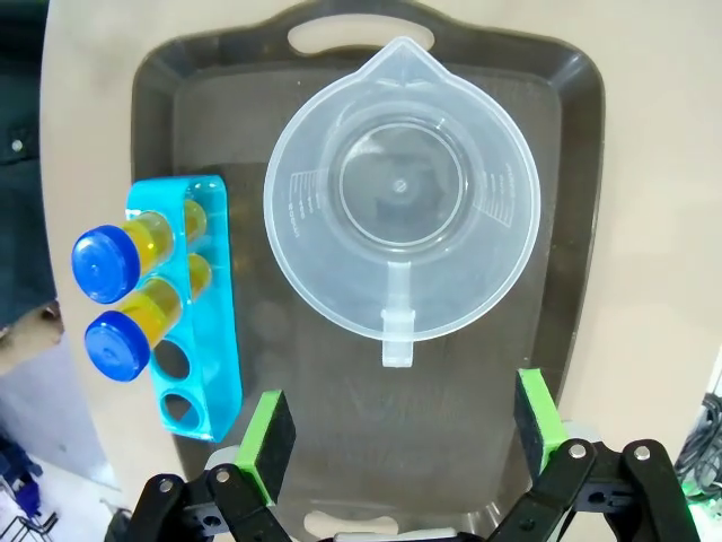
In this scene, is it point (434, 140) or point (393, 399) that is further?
point (393, 399)

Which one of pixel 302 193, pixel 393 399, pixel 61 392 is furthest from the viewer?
pixel 61 392

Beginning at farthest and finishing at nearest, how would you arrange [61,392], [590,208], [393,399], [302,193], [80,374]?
[61,392]
[80,374]
[393,399]
[590,208]
[302,193]

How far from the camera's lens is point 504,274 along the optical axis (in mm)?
142

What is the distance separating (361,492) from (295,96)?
31.4cm

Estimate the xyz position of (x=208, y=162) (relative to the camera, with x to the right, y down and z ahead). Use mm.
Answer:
(-102, -76, 249)

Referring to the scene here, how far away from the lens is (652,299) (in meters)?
0.255

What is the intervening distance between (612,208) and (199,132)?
11.05 inches

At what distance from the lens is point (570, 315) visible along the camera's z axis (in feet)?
0.769

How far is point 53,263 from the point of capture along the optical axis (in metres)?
0.288

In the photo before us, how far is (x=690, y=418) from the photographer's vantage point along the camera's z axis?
283 millimetres

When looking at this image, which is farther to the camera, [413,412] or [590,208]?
[413,412]

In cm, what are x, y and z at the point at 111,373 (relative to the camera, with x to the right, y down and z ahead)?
(-12.2, 4.6, 16.9)

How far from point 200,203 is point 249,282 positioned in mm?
68

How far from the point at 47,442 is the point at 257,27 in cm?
252.4

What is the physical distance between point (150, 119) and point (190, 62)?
1.74 inches

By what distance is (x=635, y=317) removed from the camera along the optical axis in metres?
0.260

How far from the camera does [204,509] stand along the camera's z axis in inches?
3.44

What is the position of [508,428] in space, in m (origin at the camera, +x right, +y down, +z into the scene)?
(0.112, 0.117, 0.289)

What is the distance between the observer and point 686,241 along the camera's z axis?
0.784 feet

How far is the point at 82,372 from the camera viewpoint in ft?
1.051

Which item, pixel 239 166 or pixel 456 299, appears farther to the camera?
pixel 239 166
